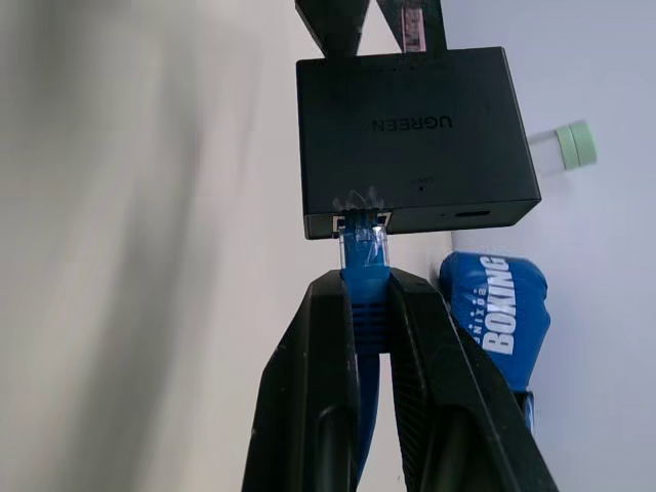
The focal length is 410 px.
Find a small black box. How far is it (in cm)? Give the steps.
Pixel: (413, 135)
Endpoints: (300, 150), (524, 135)
Size in pixels = sqrt((524 - 300)^2 + (150 - 135)^2) = 225 px
Actual size: about 5.9 cm
Depth = focal length * actual size / size in pixels = 410 * 5.9 / 225 = 10.8 cm
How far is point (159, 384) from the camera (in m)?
0.161
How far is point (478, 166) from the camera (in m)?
0.101
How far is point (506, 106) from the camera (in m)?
0.110
